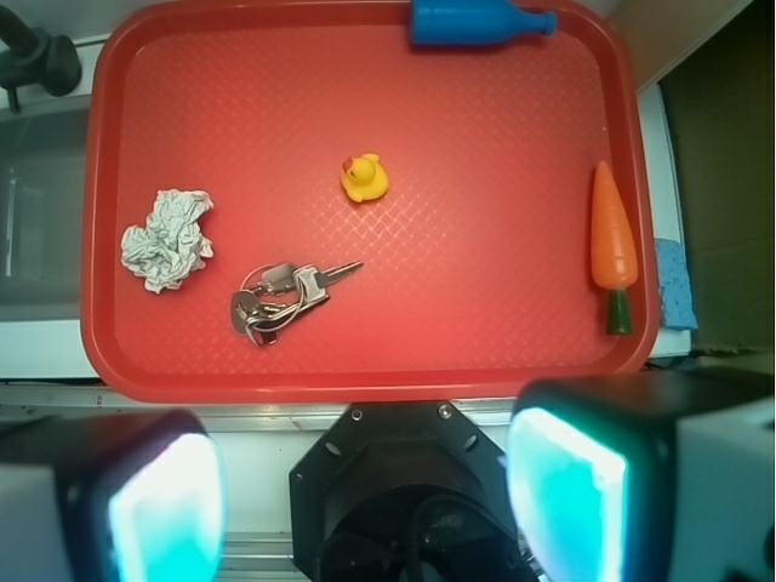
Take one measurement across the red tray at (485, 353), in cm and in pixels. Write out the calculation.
Actual size ≈ 41.3 cm
Edge pixels: (86, 201), (649, 201)
Apparent size = 649 − 86 = 563 px
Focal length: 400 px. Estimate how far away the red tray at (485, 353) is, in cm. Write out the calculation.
Distance = focal length × actual size ÷ apparent size = 400 × 41.3 ÷ 563 = 29.3 cm
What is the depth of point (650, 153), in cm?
30.3
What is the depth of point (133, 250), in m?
0.26
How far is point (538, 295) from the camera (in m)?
0.29
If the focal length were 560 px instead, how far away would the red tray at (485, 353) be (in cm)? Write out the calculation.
Distance = focal length × actual size ÷ apparent size = 560 × 41.3 ÷ 563 = 41.1 cm
